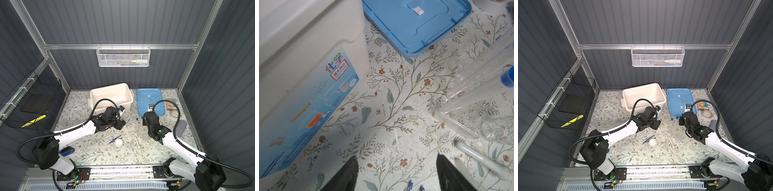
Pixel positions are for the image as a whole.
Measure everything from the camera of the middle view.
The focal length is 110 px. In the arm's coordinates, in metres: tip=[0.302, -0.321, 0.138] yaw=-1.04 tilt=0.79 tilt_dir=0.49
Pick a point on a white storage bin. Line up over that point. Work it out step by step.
White storage bin: pixel (299, 51)
Going straight down, the gripper lands at: (394, 149)
Offset right in the image ≈ -0.083 m
Offset up in the image ≈ 0.084 m
Image right, in the arm's axes = (cos(yaw), sin(yaw)) = (cos(-1.04), sin(-1.04)) = (0.506, -0.862)
Image up, in the arm's axes = (-sin(yaw), cos(yaw)) = (0.862, 0.506)
Move = offset right × image right + offset up × image up = -0.083 × (0.506, -0.862) + 0.084 × (0.862, 0.506) = (0.030, 0.114) m
New position = tip + move = (0.302, -0.321) + (0.030, 0.114) = (0.332, -0.207) m
Distance to move = √(0.030² + 0.114²) = 0.118 m
Lined up before the move (within 0.02 m)? 0.118 ≥ 0.02, so no
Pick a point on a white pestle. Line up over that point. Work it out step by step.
White pestle: pixel (481, 158)
Going straight down, the gripper lands at: (394, 149)
Offset right in the image ≈ 0.158 m
Offset up in the image ≈ -0.016 m
Image right, in the arm's axes = (cos(yaw), sin(yaw)) = (cos(-1.04), sin(-1.04)) = (0.506, -0.862)
Image up, in the arm's axes = (-sin(yaw), cos(yaw)) = (0.862, 0.506)
Move = offset right × image right + offset up × image up = 0.158 × (0.506, -0.862) + (-0.016) × (0.862, 0.506) = (0.066, -0.144) m
New position = tip + move = (0.302, -0.321) + (0.066, -0.144) = (0.368, -0.465) m
Distance to move = √(0.066² + (-0.144)²) = 0.158 m
Lined up before the move (within 0.02 m)? 0.158 ≥ 0.02, so no
